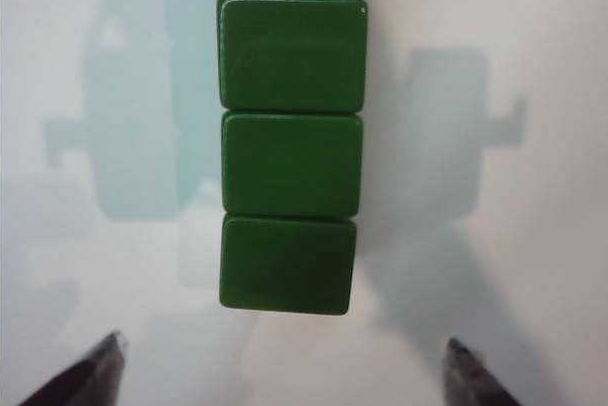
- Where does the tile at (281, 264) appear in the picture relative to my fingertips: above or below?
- above
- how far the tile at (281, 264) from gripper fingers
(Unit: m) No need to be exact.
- 0.06 meters
